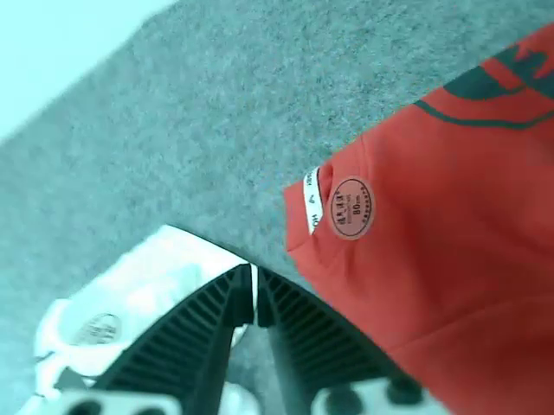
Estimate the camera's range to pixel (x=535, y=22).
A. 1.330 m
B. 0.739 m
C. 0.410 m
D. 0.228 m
D
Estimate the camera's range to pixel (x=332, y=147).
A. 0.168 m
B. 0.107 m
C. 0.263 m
C
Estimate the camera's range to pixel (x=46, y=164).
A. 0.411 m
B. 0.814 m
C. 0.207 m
A
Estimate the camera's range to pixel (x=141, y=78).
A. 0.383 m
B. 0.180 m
A
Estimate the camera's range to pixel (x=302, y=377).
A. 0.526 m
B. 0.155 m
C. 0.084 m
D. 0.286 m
C
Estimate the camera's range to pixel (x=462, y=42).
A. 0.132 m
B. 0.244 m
B
